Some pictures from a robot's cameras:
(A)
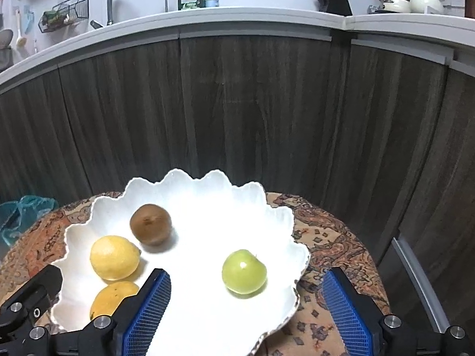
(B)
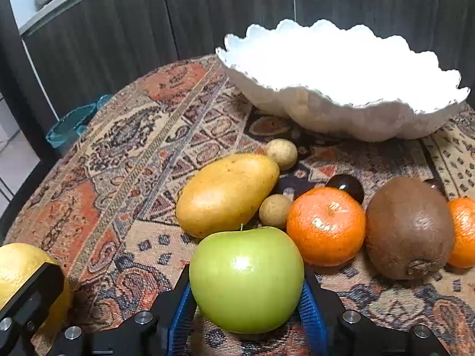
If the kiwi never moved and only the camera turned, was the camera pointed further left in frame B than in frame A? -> yes
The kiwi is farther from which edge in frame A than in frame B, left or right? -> right
